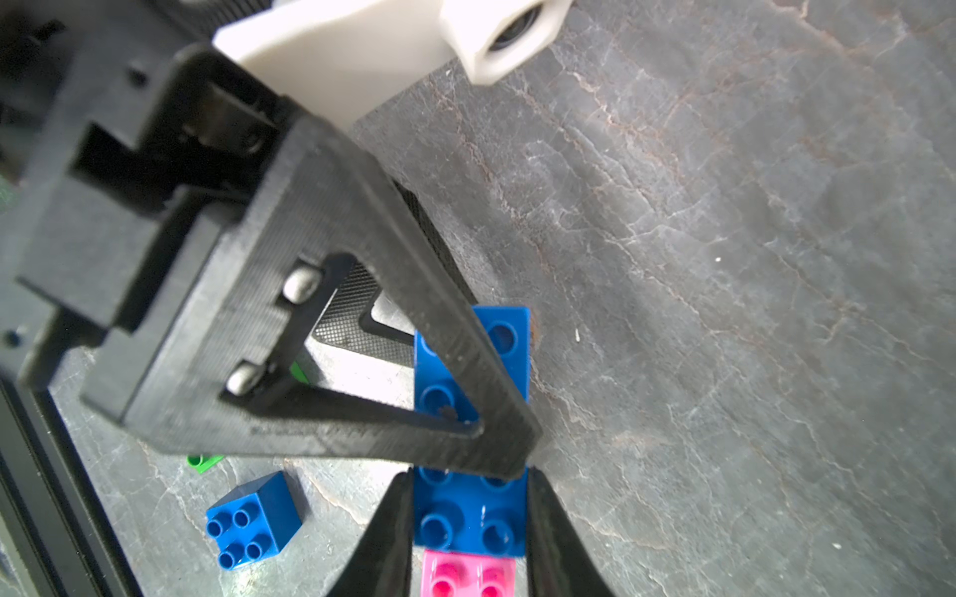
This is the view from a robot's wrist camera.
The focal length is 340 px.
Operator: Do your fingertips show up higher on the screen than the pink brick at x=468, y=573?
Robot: yes
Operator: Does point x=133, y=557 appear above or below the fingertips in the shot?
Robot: below
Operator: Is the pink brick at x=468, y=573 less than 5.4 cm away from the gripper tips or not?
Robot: yes
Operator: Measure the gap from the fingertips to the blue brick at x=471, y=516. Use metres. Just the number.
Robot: 0.007
